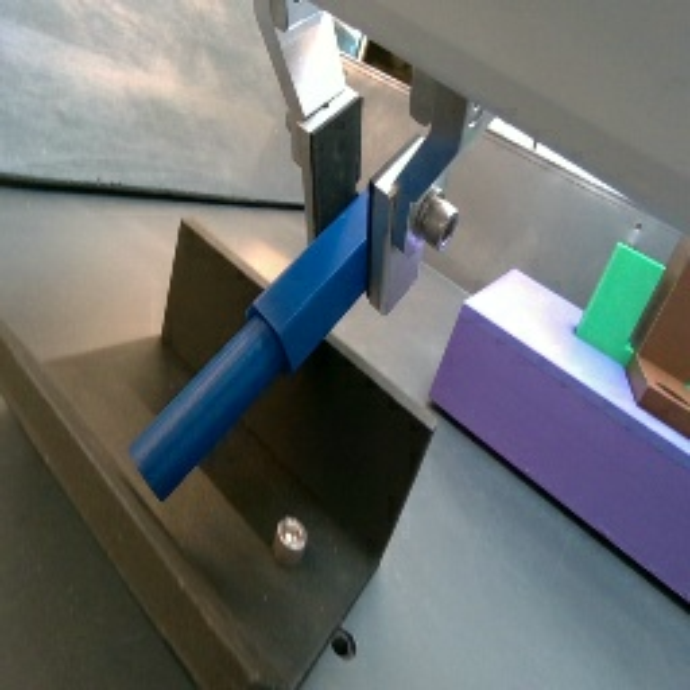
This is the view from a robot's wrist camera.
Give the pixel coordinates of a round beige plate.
The camera can't see the round beige plate from here.
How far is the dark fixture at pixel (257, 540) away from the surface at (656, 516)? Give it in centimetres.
~20.1 centimeters
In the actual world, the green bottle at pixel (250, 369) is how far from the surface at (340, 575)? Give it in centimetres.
I can't tell, because I don't see any green bottle.
